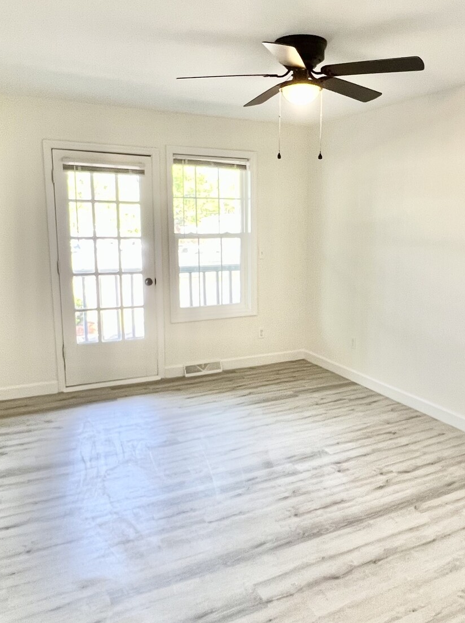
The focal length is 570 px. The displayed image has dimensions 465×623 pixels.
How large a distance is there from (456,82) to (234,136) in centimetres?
236

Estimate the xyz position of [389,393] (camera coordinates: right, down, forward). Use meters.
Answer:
(1.42, 0.74, 4.95)

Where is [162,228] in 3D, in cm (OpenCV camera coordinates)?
(-64, -75, 555)

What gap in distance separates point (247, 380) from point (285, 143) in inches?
98.1

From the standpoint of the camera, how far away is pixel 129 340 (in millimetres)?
5530

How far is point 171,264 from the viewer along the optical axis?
222 inches

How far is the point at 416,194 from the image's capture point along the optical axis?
4574mm

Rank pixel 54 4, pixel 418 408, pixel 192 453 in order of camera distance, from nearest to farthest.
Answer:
pixel 54 4, pixel 192 453, pixel 418 408

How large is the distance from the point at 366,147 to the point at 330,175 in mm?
618

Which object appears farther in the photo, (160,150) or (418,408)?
(160,150)

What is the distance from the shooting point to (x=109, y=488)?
336 cm

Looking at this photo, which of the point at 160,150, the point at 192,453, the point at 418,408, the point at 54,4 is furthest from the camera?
the point at 160,150

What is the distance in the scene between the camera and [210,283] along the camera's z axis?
589 centimetres

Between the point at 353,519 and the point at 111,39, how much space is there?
2.90m

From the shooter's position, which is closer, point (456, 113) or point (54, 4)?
point (54, 4)

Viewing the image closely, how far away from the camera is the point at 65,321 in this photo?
17.2ft

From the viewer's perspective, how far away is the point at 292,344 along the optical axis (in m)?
6.37

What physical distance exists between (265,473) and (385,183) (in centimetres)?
279

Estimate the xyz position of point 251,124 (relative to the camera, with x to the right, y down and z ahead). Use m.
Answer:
(0.21, -1.81, 5.88)

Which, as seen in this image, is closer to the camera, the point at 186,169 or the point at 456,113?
the point at 456,113

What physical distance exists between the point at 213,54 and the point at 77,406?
2923 mm

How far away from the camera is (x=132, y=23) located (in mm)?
3101

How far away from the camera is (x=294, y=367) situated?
6.05 m
